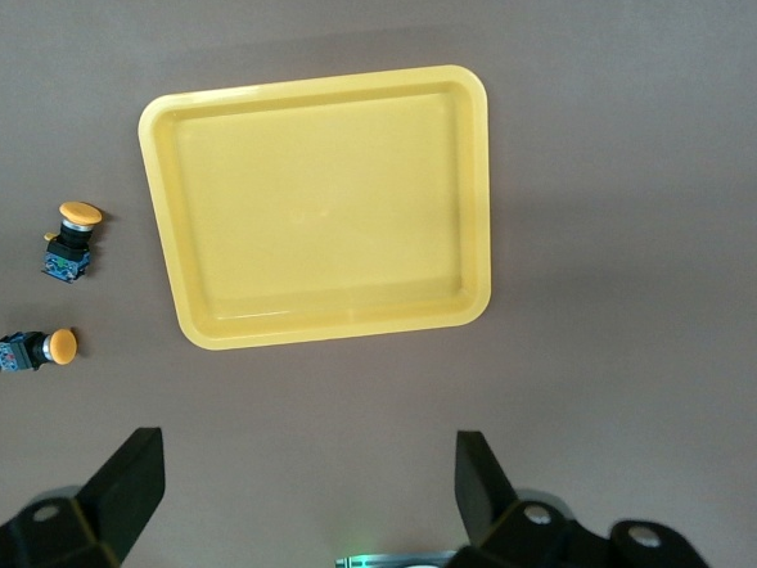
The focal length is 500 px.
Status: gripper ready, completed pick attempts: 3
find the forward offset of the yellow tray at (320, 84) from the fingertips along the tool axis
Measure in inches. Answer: 12.9 inches
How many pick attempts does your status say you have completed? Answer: 3 pick attempts
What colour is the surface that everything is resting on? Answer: The surface is grey.
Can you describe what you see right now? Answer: I see an empty yellow tray on a plain grey surface, with two small push-button-like parts to its left and black gripper fingers at the bottom edge.
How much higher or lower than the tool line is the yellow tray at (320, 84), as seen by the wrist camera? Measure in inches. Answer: 7.5 inches up
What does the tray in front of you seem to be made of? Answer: It seems to be made of plastic.
